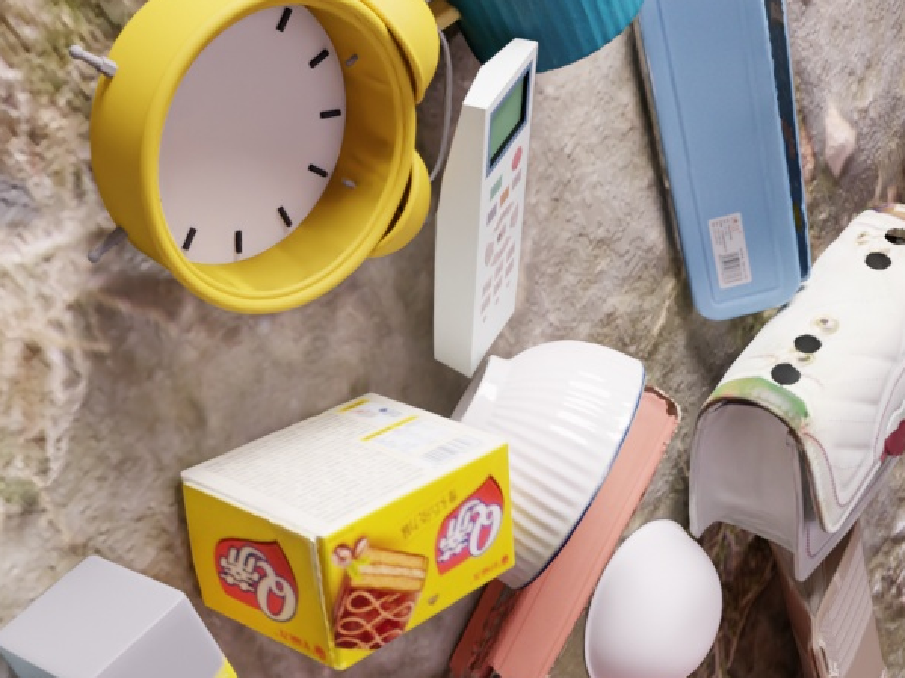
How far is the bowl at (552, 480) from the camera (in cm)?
62.4
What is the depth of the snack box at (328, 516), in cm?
55.6
